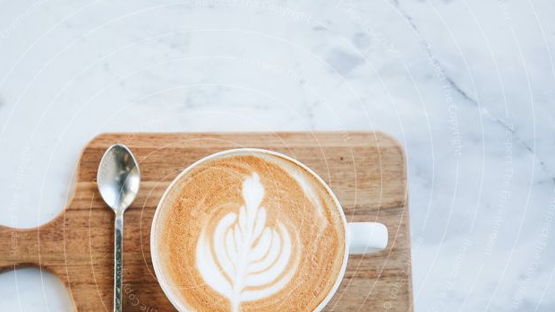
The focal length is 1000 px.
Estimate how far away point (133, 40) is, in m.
0.647
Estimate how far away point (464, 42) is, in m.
0.649
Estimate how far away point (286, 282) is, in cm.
56.3
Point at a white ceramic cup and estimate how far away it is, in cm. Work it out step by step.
Pixel: (352, 241)
Opposite edges: (153, 261), (388, 236)
Span in pixels = √((388 - 153)² + (261 - 236)²) = 236 px
True span ≈ 13.4 cm
Distance = focal length · true span / span in pixels = 1000 · 13.4 / 236 = 56.8 cm
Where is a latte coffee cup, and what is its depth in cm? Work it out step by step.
Pixel: (252, 243)
Opposite edges: (150, 247), (387, 241)
Span in pixels = √((387 - 150)² + (247 - 241)²) = 237 px
True span ≈ 13.4 cm
Distance = focal length · true span / span in pixels = 1000 · 13.4 / 237 = 56.5 cm
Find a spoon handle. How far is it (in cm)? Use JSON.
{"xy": [118, 285], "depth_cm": 59.7}
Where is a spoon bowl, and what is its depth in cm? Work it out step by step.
Pixel: (118, 177)
Opposite edges: (118, 144), (118, 211)
Span in pixels = 211 - 144 = 67 px
True span ≈ 4.0 cm
Distance = focal length · true span / span in pixels = 1000 · 4.0 / 67 = 59.7 cm
